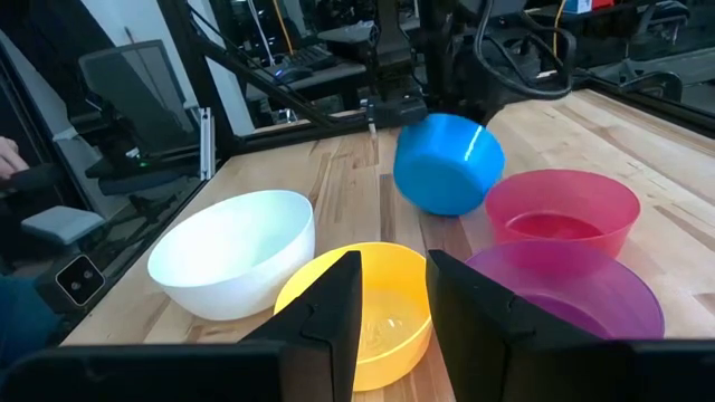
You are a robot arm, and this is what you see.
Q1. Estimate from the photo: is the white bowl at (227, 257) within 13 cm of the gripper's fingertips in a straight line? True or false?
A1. False

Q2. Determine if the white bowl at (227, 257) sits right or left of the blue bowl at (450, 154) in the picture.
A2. left

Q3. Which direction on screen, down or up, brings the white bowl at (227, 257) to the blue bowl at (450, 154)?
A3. up

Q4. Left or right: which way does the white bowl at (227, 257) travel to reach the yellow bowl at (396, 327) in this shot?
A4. right

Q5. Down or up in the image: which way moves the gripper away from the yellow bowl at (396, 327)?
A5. up

